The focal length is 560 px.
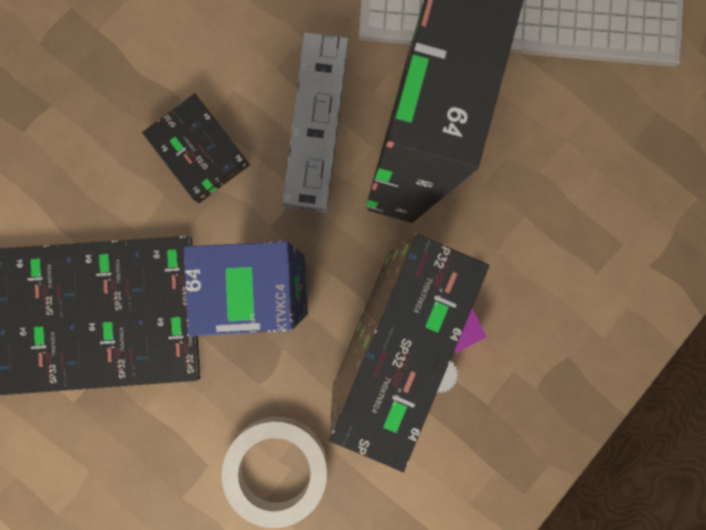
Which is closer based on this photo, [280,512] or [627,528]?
[280,512]

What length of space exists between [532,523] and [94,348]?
509mm

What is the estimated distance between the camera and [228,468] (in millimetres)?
582

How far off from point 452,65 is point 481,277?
0.475 feet

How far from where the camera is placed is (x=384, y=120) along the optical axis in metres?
0.623

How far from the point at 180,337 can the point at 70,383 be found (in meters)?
0.125

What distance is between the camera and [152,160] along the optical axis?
2.018 ft

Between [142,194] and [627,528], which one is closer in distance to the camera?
[142,194]

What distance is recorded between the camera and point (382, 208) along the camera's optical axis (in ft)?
1.871

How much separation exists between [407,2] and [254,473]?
0.538 metres

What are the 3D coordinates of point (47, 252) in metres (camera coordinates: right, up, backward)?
(-0.324, 0.013, -0.593)

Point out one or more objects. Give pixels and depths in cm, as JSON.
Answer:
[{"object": "box", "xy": [245, 288], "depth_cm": 40.2}]

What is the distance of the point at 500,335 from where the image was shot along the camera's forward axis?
618mm

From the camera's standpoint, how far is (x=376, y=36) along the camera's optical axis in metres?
0.613

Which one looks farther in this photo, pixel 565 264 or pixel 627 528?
pixel 627 528

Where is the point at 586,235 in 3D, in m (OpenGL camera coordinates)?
(0.260, 0.033, -0.624)

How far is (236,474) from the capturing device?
22.93 inches

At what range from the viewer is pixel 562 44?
61.6cm
